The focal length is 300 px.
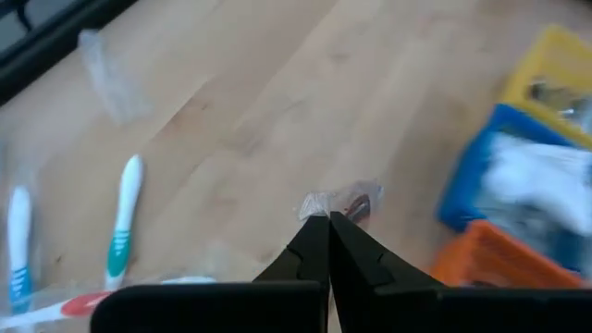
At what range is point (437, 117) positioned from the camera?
325 millimetres

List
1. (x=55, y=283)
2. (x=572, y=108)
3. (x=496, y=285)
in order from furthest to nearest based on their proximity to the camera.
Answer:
1. (x=572, y=108)
2. (x=496, y=285)
3. (x=55, y=283)

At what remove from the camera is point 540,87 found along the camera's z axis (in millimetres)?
345

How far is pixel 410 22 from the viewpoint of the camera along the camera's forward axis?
1.223 ft

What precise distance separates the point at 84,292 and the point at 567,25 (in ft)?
2.13

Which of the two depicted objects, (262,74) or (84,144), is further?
(262,74)

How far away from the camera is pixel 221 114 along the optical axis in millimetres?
281

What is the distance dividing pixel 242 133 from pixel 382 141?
5.45 inches

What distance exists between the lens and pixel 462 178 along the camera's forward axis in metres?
0.26

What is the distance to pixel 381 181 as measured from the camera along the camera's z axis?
0.936 ft

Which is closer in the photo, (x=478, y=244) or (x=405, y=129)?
(x=478, y=244)

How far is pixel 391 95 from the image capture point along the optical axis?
0.33 m

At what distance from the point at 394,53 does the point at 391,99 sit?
0.219ft

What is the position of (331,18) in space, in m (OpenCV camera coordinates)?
(0.039, -0.178, 0.351)

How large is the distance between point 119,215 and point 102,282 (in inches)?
1.91

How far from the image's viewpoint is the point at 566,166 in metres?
0.23

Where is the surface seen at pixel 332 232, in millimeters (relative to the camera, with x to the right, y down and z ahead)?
(10, 18, 88)
